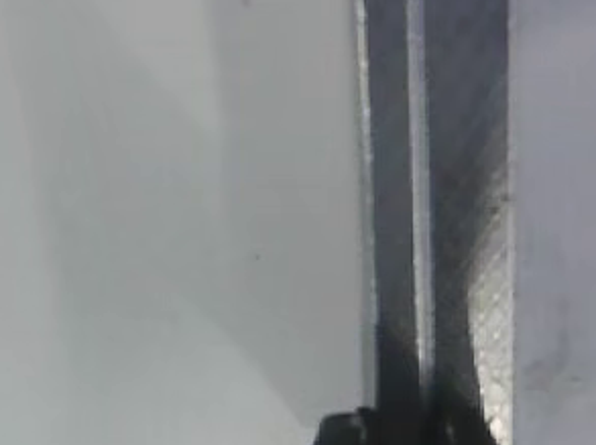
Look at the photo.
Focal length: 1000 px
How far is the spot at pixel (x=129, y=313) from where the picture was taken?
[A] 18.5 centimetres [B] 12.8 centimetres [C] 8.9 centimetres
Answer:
B
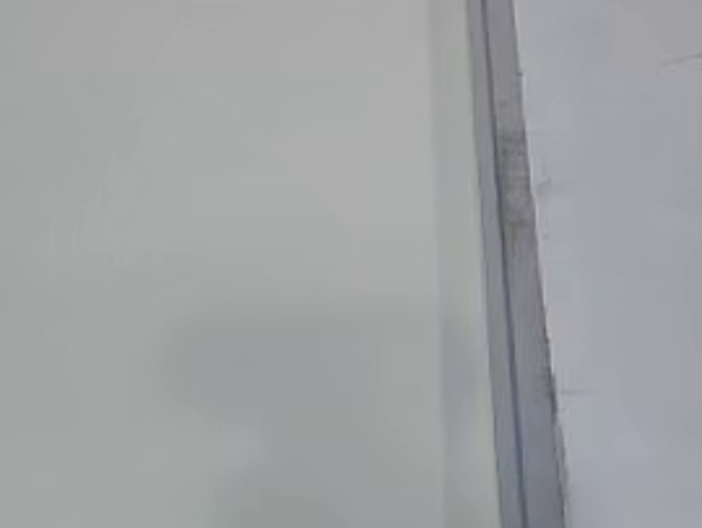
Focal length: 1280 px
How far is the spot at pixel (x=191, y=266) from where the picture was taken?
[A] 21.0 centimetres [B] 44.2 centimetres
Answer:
B
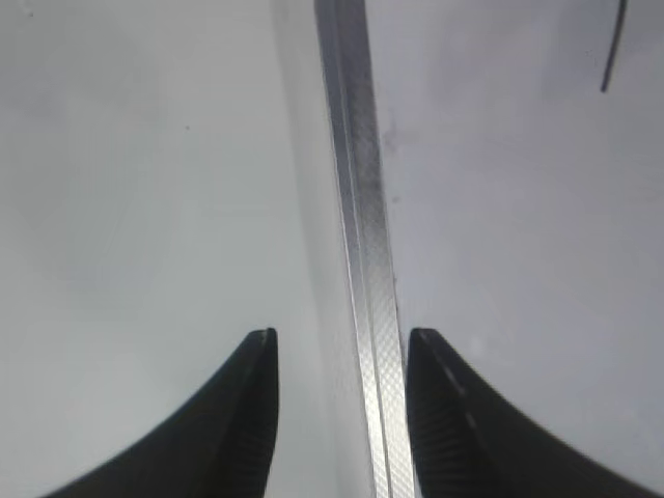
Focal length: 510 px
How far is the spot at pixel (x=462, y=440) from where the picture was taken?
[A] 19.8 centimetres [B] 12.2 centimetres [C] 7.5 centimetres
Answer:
C
